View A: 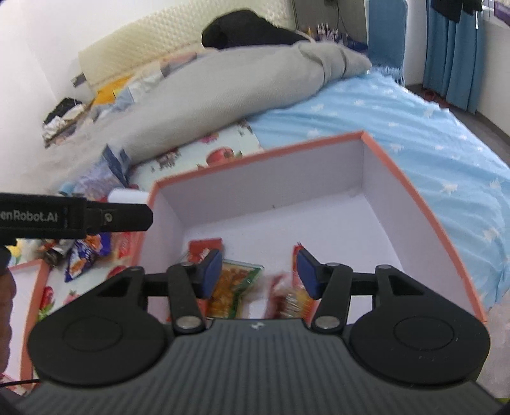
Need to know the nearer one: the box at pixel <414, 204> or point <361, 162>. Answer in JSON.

{"result": "box at pixel <414, 204>"}

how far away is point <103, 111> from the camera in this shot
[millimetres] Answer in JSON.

{"result_mm": 1069}

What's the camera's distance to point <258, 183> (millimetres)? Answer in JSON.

{"result_mm": 364}

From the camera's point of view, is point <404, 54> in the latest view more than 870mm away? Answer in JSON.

{"result": true}

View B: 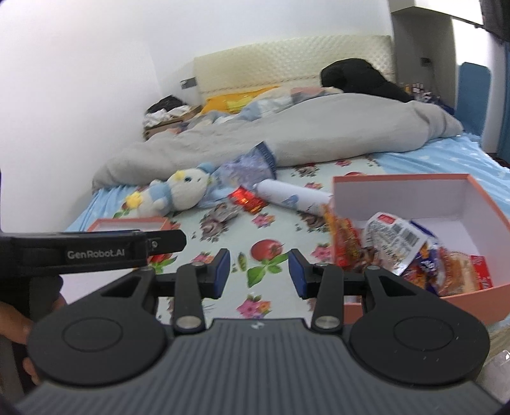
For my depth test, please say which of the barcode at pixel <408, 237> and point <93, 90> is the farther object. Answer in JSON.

{"result": "point <93, 90>"}

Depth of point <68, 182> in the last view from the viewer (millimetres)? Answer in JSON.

{"result_mm": 1083}

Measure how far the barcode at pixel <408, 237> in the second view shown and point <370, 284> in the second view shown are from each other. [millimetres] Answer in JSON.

{"result_mm": 357}

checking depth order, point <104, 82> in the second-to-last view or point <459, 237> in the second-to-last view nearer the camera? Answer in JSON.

{"result": "point <459, 237> in the second-to-last view"}

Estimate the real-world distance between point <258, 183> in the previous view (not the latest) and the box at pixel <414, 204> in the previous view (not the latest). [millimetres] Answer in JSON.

{"result_mm": 227}

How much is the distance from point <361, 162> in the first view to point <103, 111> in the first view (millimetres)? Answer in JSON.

{"result_mm": 1346}

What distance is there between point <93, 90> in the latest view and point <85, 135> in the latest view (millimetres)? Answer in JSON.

{"result_mm": 357}

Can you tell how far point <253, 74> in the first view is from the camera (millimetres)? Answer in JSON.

{"result_mm": 654}

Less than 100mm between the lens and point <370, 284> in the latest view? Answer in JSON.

{"result": true}

